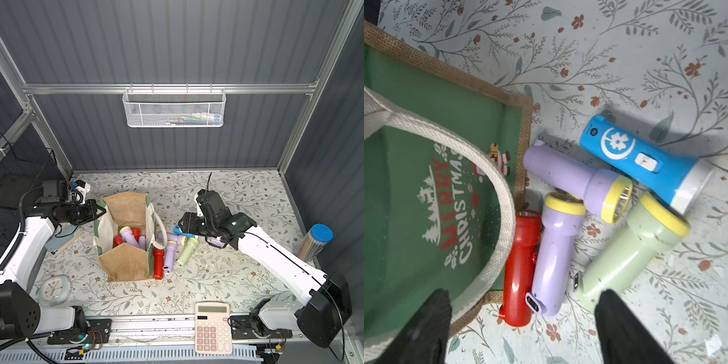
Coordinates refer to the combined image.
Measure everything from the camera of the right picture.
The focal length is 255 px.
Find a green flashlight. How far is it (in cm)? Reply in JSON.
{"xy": [630, 251], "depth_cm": 22.5}
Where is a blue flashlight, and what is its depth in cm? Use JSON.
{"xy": [642, 161], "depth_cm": 22.7}
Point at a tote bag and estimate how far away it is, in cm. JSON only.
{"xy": [410, 192], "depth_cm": 18.3}
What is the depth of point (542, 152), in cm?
28.8
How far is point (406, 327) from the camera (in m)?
0.069
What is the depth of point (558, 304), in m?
0.270
